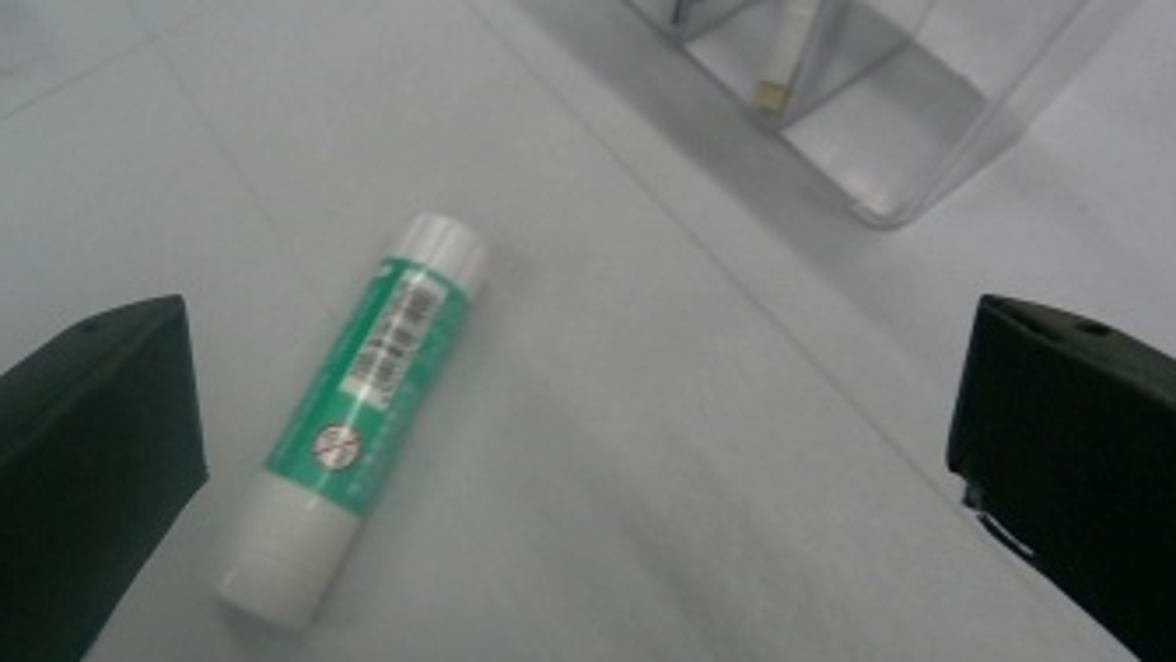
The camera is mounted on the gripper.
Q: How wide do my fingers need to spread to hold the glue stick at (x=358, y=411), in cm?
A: 2.3 centimeters.
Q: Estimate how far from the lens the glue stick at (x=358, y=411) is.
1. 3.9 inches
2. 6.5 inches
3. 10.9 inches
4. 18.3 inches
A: 2.
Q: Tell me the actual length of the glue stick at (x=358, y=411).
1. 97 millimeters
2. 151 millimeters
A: 1.
